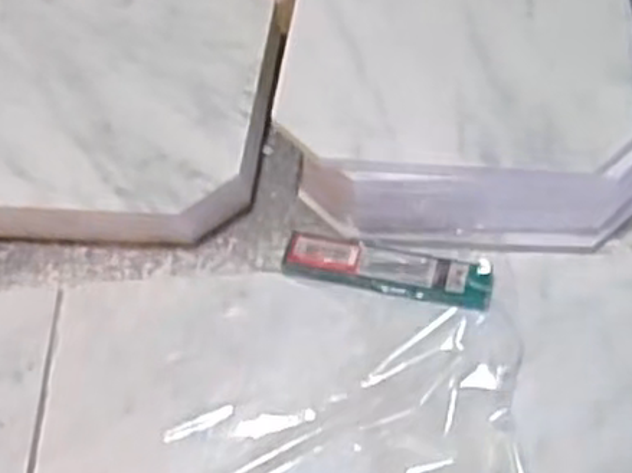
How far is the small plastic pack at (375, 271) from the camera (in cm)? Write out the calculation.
Endpoints: (283, 254), (492, 287)
Physical size ≈ 11.5 cm
Size in pixels = √((492 − 283)² + (287 − 254)²) = 212 px
Focal length ≈ 960 px
Depth = focal length × physical size ÷ size in pixels = 960 × 11.5 ÷ 212 = 52.1 cm
